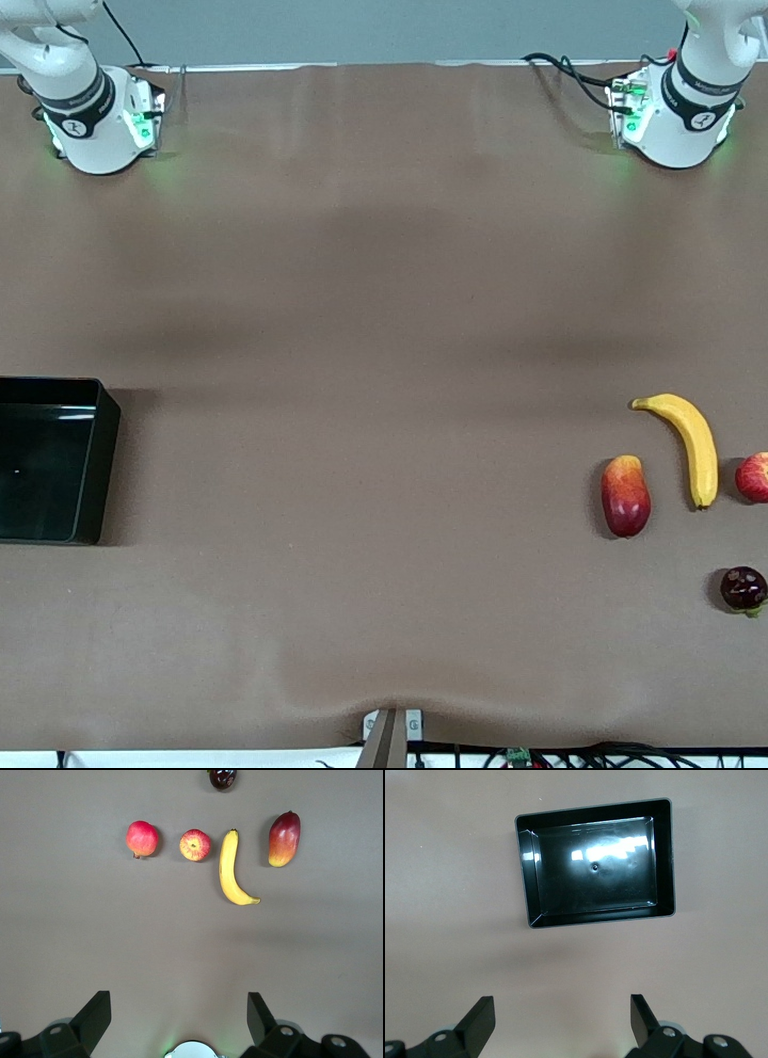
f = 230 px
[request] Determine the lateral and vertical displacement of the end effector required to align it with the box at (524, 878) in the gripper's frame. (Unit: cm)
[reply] 10.6 cm to the left; 9.8 cm up
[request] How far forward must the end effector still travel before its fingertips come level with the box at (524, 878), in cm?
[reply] 37.4 cm
